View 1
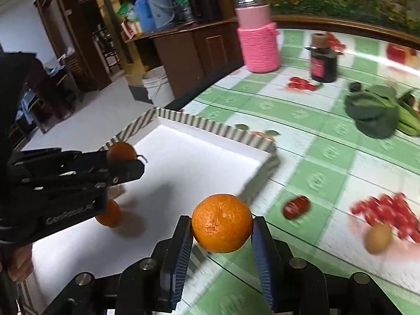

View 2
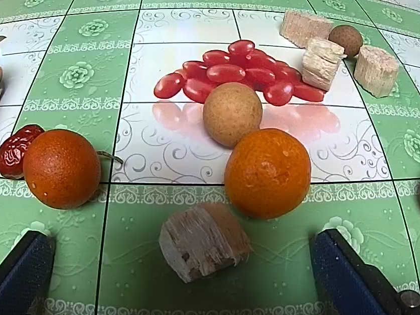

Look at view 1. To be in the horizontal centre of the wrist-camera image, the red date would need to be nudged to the left.
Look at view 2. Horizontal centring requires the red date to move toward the right.
